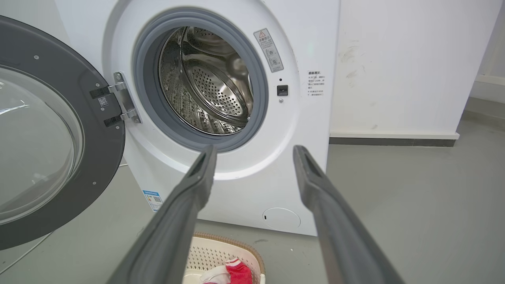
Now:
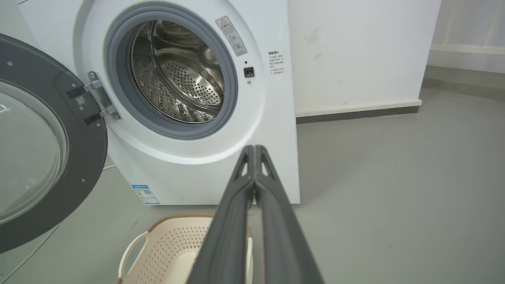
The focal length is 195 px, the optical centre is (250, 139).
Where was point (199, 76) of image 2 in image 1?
[224, 85]
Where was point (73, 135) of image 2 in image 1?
[91, 136]
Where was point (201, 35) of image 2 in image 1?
[236, 46]
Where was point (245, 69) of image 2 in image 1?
[279, 87]
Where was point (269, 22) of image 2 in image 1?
[314, 39]
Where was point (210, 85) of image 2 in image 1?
[234, 94]
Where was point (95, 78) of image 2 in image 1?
[121, 79]
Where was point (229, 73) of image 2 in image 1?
[260, 89]
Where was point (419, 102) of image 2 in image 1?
[456, 136]
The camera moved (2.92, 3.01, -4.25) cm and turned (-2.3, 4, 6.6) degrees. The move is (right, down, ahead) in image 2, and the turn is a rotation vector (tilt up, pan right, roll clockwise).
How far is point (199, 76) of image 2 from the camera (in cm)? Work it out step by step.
In image 1: (224, 85)
Lens distortion: small
With the camera's turn undone = (224, 85) rotated by (2.3, -4, -6.6) degrees = (203, 80)
Disparity in x = 203 - 199 = 4 px, too small to triangulate
Depth ≈ 82.2 cm
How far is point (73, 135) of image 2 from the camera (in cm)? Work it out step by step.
In image 1: (91, 136)
Lens distortion: small
With the camera's turn undone = (91, 136) rotated by (2.3, -4, -6.6) degrees = (67, 148)
Disparity in y = 148 - 135 = 13 px
Pixels from centre = 148 - 139 = 9 px
Depth = (focal length × move down - pixels from centre × move ahead) / disparity = (195 × 3.01 - 9 × (-4.25)) / 13 = (586.95 - (-38.25)) / 13 = 625.2 / 13 = 48.1 cm
